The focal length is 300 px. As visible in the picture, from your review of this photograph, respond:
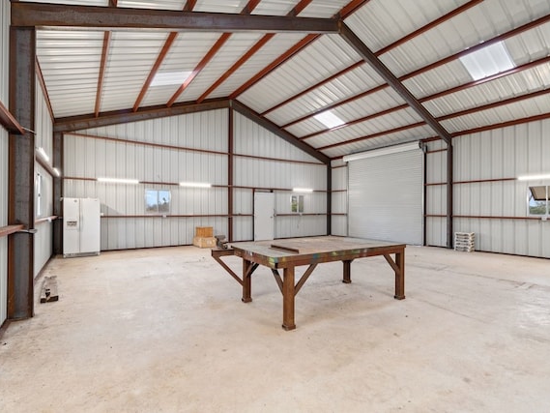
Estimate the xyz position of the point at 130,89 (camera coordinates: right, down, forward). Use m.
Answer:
(-4.34, -3.49, 8.92)

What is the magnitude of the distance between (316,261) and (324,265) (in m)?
4.14

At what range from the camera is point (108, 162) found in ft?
34.8

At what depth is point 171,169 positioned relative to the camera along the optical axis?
1191cm

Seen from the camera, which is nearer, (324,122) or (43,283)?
(43,283)

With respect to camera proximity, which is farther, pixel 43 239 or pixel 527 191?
pixel 527 191

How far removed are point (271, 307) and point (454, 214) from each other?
9.98 metres

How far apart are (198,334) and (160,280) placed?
10.2 ft

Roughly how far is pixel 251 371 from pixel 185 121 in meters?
11.2

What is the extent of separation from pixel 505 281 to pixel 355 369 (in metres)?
5.46

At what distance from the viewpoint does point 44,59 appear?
5.92 metres

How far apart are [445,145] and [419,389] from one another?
11.6 meters

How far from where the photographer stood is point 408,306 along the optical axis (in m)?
4.85

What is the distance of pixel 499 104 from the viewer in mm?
9485

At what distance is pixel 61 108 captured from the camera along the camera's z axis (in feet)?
29.3

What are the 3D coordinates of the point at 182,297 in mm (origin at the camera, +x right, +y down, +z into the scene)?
(-1619, 1582, 5226)

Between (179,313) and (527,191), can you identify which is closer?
(179,313)

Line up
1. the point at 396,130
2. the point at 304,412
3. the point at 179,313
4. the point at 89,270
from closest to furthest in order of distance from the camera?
1. the point at 304,412
2. the point at 179,313
3. the point at 89,270
4. the point at 396,130

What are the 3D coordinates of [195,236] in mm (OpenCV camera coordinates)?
(-3232, 1219, 12219)

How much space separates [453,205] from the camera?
11.8 m

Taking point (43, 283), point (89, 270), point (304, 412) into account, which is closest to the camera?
point (304, 412)

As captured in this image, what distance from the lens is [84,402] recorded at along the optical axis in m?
2.34

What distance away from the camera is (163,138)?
38.4ft
